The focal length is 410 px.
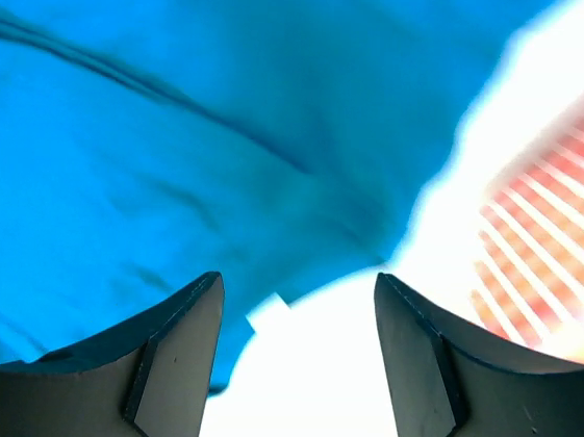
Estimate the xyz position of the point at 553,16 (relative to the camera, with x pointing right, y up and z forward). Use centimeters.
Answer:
(12.0, 9.3, 18.5)

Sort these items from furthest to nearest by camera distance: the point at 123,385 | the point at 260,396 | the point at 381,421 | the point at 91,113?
the point at 381,421
the point at 260,396
the point at 91,113
the point at 123,385

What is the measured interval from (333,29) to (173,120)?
75mm

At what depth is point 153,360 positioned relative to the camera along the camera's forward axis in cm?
8.0

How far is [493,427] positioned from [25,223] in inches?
7.71

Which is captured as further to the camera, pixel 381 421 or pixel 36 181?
pixel 381 421

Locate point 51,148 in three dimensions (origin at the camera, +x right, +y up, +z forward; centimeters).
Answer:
(-9.7, 2.8, 16.5)

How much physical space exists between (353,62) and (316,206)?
0.253 ft

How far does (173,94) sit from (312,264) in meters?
0.13

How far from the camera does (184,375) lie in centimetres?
10.1

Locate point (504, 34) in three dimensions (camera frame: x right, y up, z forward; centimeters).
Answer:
(9.7, 8.4, 18.5)

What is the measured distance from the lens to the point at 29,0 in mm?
133

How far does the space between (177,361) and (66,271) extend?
139 millimetres

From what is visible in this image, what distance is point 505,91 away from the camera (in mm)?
204

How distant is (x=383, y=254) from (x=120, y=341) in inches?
7.78

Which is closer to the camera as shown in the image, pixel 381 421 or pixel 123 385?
pixel 123 385

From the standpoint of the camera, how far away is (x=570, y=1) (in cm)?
18.3

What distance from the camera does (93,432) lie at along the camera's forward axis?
6.0 cm

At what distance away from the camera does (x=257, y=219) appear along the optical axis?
21.7 centimetres

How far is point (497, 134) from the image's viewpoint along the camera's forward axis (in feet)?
0.72

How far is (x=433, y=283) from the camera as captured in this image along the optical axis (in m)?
0.24

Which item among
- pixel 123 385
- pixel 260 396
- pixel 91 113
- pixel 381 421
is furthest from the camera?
pixel 381 421
